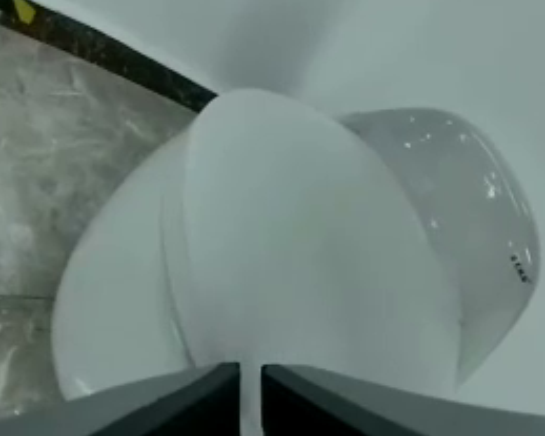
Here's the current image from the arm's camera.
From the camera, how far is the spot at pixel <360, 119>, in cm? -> ~48.0cm.
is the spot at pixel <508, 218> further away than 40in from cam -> No.
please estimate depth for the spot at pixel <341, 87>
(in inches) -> ~42.0in.
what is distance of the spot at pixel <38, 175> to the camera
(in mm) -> ~504mm.
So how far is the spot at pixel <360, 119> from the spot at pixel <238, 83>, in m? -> ~0.619m.
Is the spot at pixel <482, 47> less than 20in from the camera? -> No.
